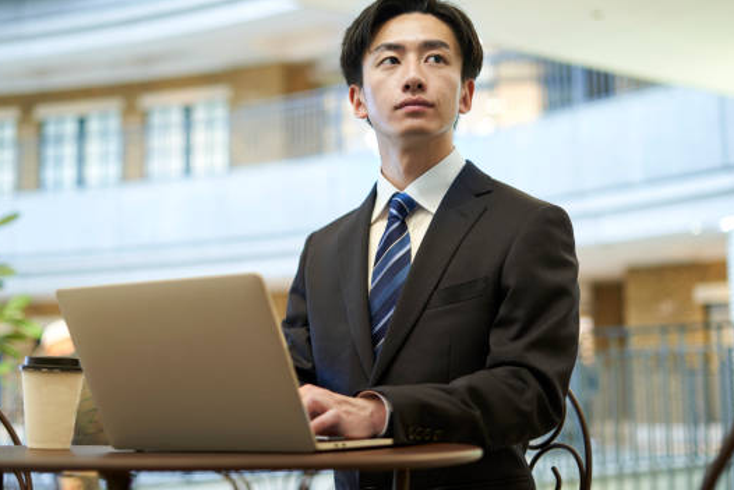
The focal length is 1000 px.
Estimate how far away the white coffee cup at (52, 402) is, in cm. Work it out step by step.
Opposite edges: (52, 356), (52, 449)
True size: about 15.3 cm
Apparent size = 449 - 356 = 93 px
Depth = focal length * true size / apparent size = 1000 * 15.3 / 93 = 164.5 cm
